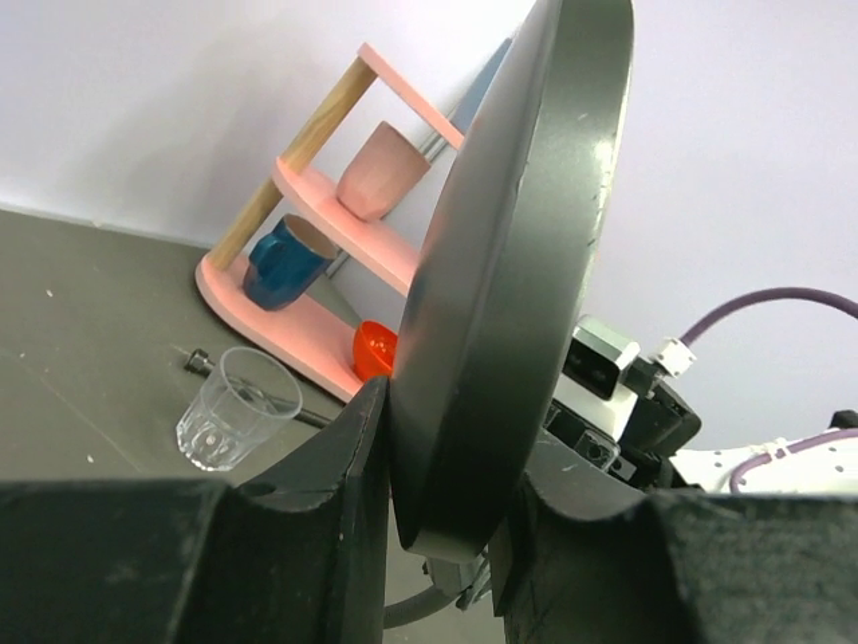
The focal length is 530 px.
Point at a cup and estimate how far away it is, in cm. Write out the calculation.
Pixel: (287, 260)
Opposite edges: (260, 240), (307, 287)
Apparent size = sqrt((307 - 260)^2 + (287 - 240)^2) = 66 px
Physical size: about 8.6 cm
Depth = focal length * physical size / apparent size = 530 * 8.6 / 66 = 69.1 cm
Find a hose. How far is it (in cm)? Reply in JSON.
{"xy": [431, 600], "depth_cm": 30.9}
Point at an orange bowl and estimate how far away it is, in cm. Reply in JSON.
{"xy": [373, 348], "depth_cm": 75.1}
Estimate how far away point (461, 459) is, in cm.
7.4
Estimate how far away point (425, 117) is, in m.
0.555
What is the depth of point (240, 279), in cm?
70.1
